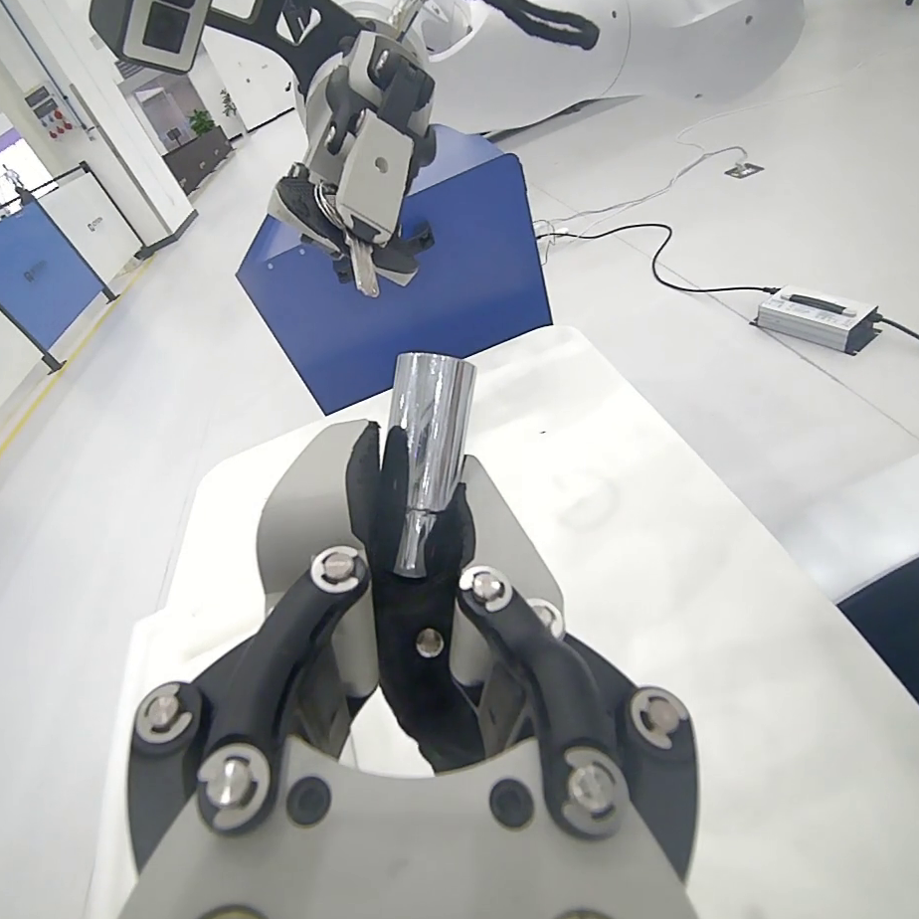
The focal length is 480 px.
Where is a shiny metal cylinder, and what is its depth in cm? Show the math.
Location: (431, 398)
Edges: (405, 576), (437, 355)
Size in pixels = sqrt((437 - 405)^2 + (576 - 355)^2) = 223 px
Real size ≈ 5.3 cm
Distance from the camera = focal length * real size / size in pixels = 480 * 5.3 / 223 = 11.4 cm
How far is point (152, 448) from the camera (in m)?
2.221
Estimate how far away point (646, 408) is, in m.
0.501
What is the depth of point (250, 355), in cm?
254.4
